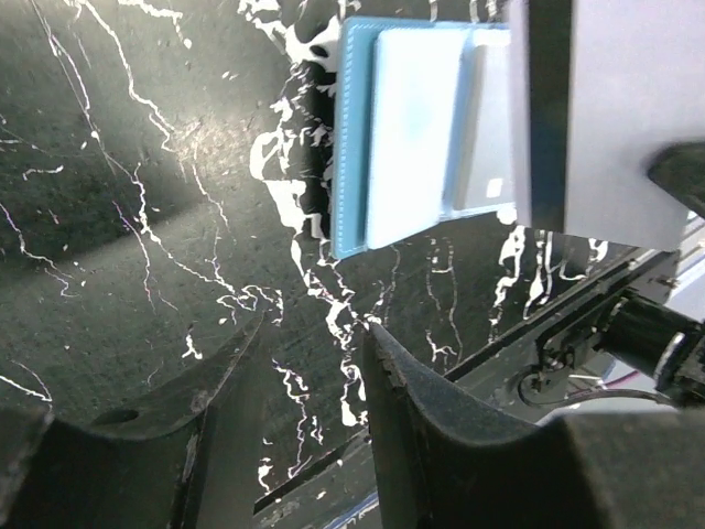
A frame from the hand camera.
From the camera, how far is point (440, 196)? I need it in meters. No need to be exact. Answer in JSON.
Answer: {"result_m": 0.25}
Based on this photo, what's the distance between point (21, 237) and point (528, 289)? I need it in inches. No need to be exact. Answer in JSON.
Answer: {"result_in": 13}
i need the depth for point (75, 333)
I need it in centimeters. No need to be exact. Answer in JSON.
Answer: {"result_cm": 19}
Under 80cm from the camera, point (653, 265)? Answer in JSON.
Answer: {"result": true}
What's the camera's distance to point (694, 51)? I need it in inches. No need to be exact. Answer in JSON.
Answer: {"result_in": 5}
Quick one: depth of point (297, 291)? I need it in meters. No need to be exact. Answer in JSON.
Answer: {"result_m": 0.25}
